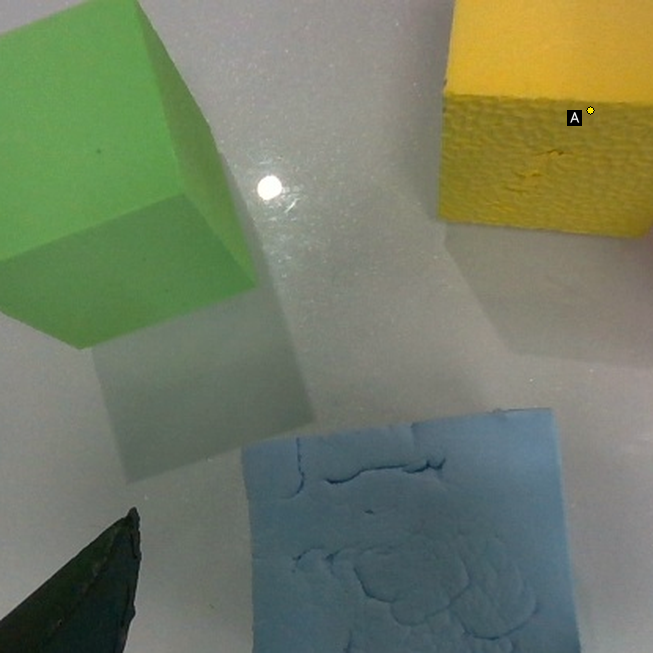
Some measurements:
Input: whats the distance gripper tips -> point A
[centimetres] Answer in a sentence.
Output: The distance separating point A from the fingertips is 10.2 centimeters.
